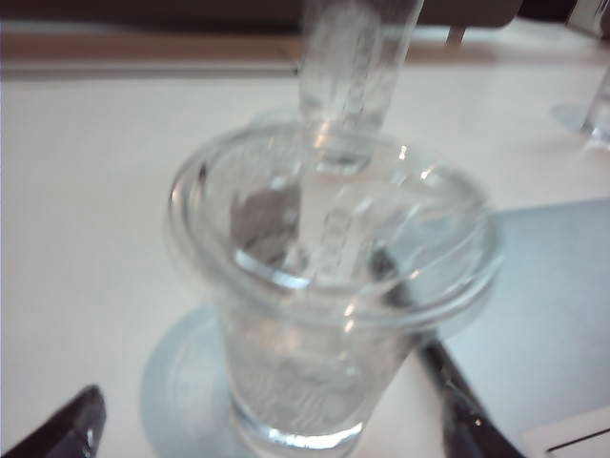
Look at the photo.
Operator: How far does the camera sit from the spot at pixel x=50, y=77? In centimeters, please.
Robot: It's 42.8 centimeters away.
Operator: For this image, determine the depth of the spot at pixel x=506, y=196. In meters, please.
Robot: Its depth is about 0.361 meters.
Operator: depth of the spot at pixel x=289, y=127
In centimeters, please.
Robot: Looks like 40.9 centimeters.
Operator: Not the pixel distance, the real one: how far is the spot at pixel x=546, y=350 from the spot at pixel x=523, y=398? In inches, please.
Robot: Roughly 1.3 inches in a straight line.
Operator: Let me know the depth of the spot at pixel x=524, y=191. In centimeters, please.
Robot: Depth: 37.1 centimeters.
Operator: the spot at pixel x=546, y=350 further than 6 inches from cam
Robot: yes
